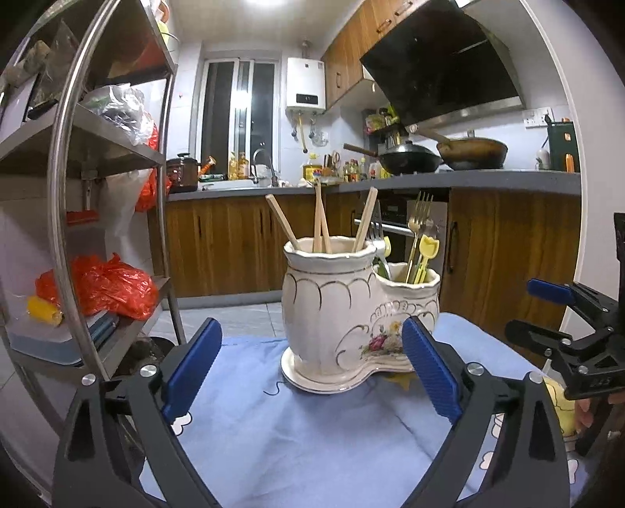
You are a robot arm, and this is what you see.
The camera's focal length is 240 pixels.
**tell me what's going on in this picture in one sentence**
a gripper with blue pads is positioned around a white ceramic utensil holder with chopsticks and forks on a blue cloth, with a kitchen in the background.

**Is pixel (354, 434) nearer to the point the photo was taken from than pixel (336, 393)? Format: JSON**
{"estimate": true}

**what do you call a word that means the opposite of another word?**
an antonym

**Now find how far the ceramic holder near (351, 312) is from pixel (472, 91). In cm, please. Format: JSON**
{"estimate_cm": 125.3}

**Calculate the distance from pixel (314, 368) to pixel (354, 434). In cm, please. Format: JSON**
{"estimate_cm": 7.5}

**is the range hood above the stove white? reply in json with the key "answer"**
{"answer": "no"}

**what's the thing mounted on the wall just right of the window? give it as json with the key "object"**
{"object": "white box-shaped appliance"}

